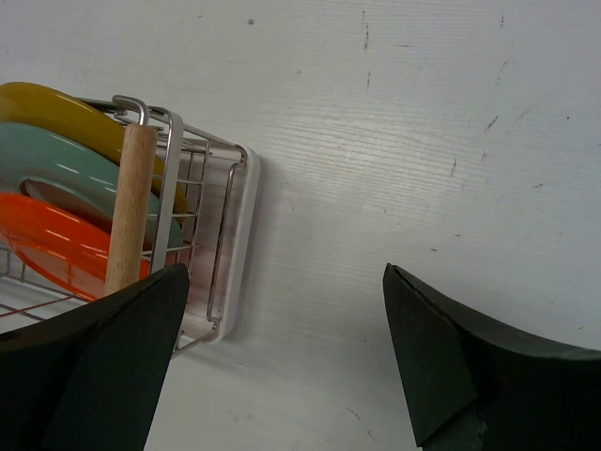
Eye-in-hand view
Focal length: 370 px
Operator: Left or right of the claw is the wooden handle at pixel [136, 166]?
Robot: Left.
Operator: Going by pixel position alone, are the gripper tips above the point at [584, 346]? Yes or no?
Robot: Yes.
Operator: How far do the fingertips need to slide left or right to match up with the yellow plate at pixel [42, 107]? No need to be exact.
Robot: Left by 15 cm.
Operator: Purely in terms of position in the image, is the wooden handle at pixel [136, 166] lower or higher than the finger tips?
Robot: Higher.
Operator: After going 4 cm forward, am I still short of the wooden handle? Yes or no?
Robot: Yes.
